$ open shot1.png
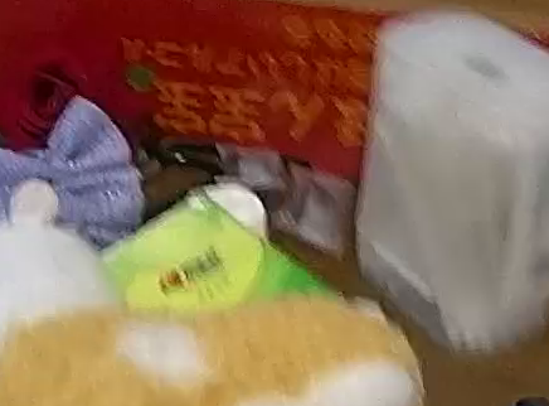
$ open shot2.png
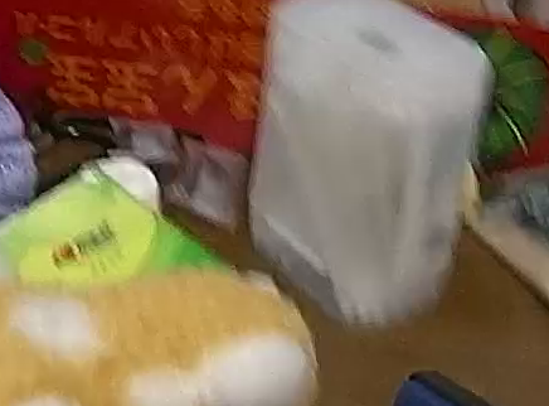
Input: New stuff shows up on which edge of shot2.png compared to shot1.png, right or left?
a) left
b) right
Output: b
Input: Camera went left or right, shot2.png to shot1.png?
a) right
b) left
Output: b
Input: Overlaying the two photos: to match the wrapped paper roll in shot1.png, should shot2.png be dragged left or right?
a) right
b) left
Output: a
